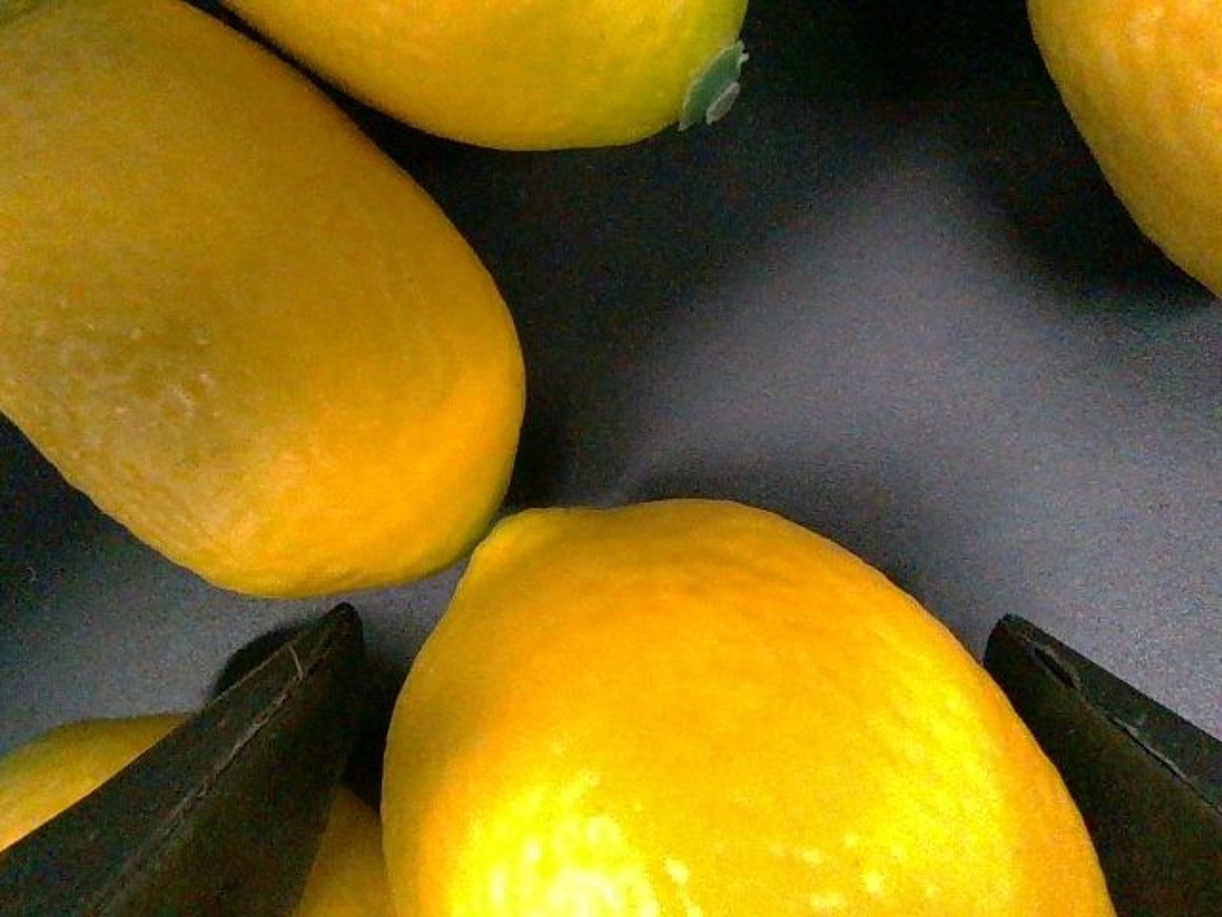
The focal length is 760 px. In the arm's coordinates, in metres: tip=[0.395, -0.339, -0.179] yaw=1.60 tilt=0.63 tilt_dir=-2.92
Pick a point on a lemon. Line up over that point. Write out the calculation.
Lemon: at (260, 352)
Where the gripper would land: (671, 637)
Error right in the image ≈ -0.037 m
Error up in the image ≈ 0.031 m
Image right, in the arm's axes = (cos(yaw), sin(yaw)) = (cos(1.60), sin(1.60)) = (-0.029, 1.000)
Image up, in the arm's axes = (-sin(yaw), cos(yaw)) = (-1.000, -0.029)
Move = error right × image right + error up × image up = -0.037 × (-0.029, 1.000) + 0.031 × (-1.000, -0.029) = (-0.030, -0.038) m
New position = tip + move = (0.395, -0.339) + (-0.030, -0.038) = (0.365, -0.377) m
Distance to move = √((-0.030)² + (-0.038)²) = 0.048 m
Lined up before moving (within 0.02 m)? 0.048 ≥ 0.02, so no
